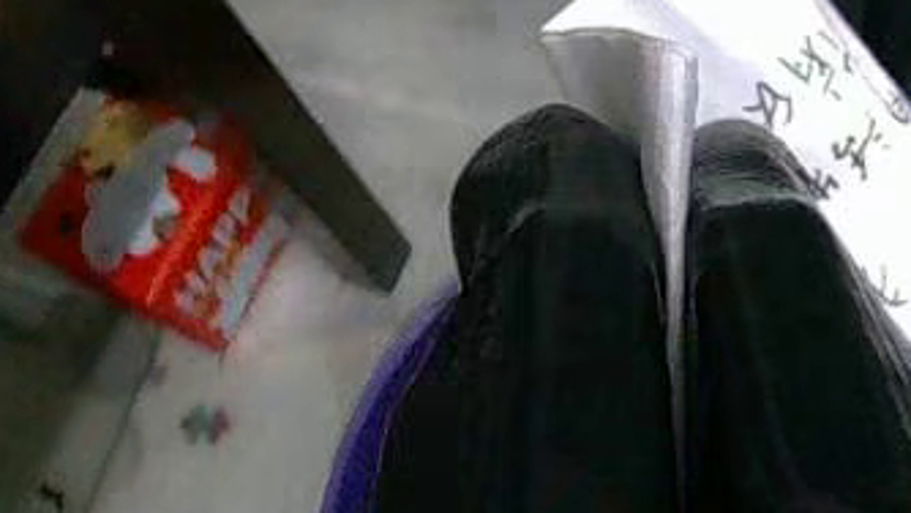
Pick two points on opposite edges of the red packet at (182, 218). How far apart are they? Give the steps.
Physical span ≈ 14.5 cm
Edge pixels: (71, 158), (270, 266)
Span in the image = √((270 - 71)² + (266 - 158)²) = 226 px
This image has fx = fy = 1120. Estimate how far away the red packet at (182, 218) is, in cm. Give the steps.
Distance from the camera = focal length · physical span / span in the image = 1120 · 14.5 / 226 = 71.9 cm
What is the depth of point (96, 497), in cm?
72.5
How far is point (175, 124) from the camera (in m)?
0.704
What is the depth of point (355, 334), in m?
0.748
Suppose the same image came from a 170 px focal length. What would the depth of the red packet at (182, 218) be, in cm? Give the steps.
Distance from the camera = focal length · physical span / span in the image = 170 · 14.5 / 226 = 10.9 cm
